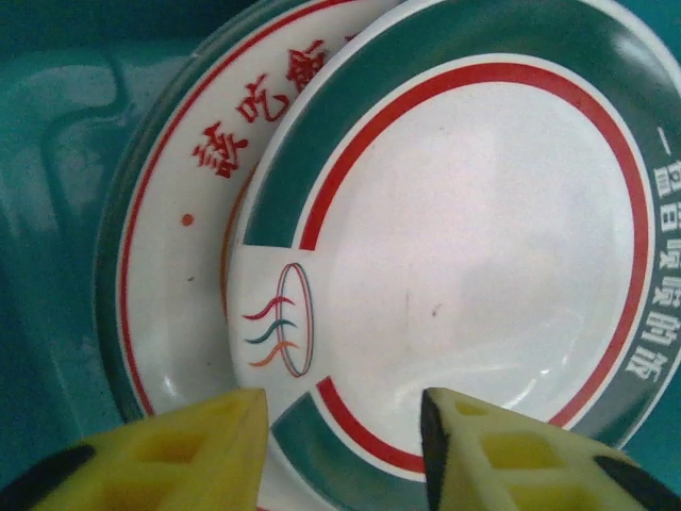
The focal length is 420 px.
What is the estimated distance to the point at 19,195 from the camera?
124 mm

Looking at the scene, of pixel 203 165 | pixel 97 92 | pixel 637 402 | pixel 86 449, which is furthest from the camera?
pixel 637 402

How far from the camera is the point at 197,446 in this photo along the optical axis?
7.0cm

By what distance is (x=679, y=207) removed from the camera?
14.3 cm

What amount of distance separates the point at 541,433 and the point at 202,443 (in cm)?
5.7

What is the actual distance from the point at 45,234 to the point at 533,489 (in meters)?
0.139

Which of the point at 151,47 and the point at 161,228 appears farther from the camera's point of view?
the point at 151,47

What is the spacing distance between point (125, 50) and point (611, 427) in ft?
0.698

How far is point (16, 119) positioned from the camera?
12.2 centimetres

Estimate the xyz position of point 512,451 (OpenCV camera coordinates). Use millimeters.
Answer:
(30, 33, 70)

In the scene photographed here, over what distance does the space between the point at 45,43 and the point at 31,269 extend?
65 millimetres

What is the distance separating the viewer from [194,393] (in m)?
0.113

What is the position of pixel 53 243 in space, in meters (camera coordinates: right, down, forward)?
(-0.086, -0.004, 0.126)

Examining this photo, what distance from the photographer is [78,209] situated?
0.418ft

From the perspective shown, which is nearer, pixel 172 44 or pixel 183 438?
pixel 183 438

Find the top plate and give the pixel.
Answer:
(469, 234)

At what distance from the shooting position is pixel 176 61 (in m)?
0.129

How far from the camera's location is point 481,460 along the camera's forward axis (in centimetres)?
6.2
